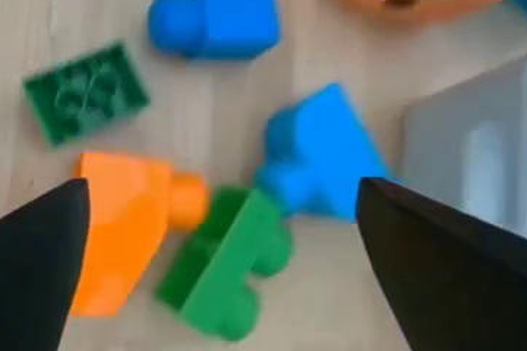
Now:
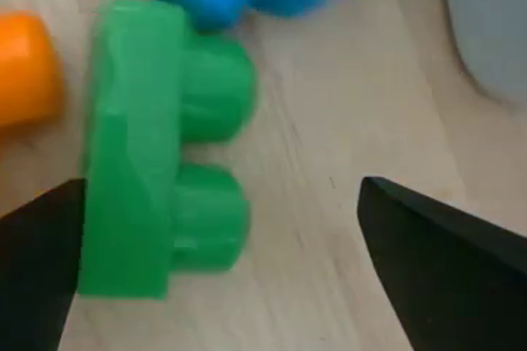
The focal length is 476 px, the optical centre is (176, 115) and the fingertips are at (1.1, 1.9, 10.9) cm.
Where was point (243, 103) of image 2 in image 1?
[286, 260]
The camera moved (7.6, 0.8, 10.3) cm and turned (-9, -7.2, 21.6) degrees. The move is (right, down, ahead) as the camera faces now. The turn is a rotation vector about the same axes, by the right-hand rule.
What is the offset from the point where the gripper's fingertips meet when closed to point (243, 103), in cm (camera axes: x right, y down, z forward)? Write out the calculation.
In image 1: (286, 260)
Lens distortion: small
Corrected for the turn = (286, 260) rotated by (9, 7.2, -21.6) degrees = (379, 125)
Parallax in x = 379 - 243 = 136 px
Pixels from centre = 379 - 176 = 203 px
Depth = (focal length × move right - pixels from centre × move ahead) / parallax = (476 × 7.6 - 203 × 10.3) / 136 = (3617.6 - 2090.9) / 136 = 1526.7 / 136 = 11.2 cm
Right of the camera = (x - centre x) × depth / focal length = (243 - 176) × 11.2 / 476 = 1.6 cm
Down from the camera = (y - centre y) × depth / focal length = (103 - 115) × 11.2 / 476 = -0.3 cm
Offset = (right, down, depth) - fingertips = (1.6, -0.3, 11.2) - (1.1, 1.9, 10.9) = (0.5, -2.2, 0.3) cm
If I closed now, would that point be between the fingertips? no
